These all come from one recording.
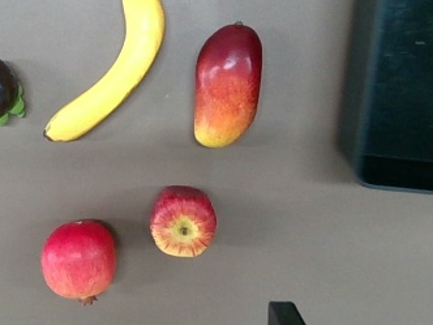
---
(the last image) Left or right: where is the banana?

Left.

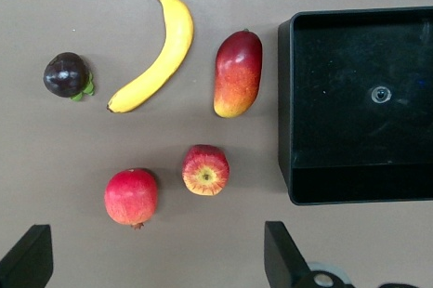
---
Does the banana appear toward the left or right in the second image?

Left.

